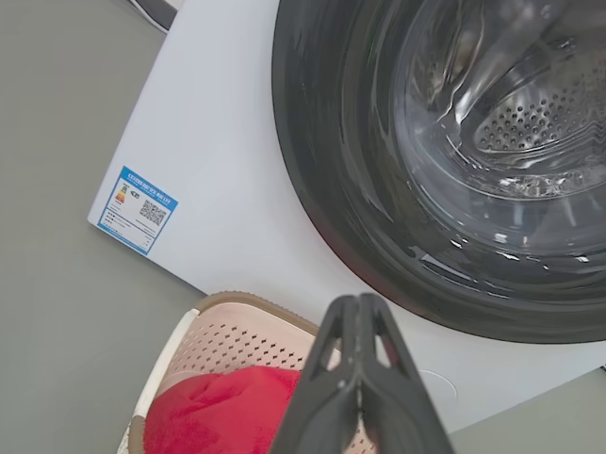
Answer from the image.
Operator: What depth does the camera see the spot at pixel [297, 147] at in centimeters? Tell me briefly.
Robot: The distance from the camera to the spot at pixel [297, 147] is 39.9 centimetres.
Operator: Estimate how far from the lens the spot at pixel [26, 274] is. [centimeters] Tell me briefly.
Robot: The spot at pixel [26, 274] is at a depth of 51.6 centimetres.
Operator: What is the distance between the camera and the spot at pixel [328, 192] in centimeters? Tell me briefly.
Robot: From the lens, the spot at pixel [328, 192] is about 42.1 centimetres away.
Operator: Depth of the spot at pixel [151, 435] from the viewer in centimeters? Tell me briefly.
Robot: The spot at pixel [151, 435] lies at roughly 44.1 centimetres from the camera.
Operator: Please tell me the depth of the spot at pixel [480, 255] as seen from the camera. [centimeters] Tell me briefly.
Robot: In camera coordinates, the spot at pixel [480, 255] has a depth of 43.1 centimetres.
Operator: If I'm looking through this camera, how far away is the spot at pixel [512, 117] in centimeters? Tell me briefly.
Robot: In this image, the depth of the spot at pixel [512, 117] is roughly 39.6 centimetres.
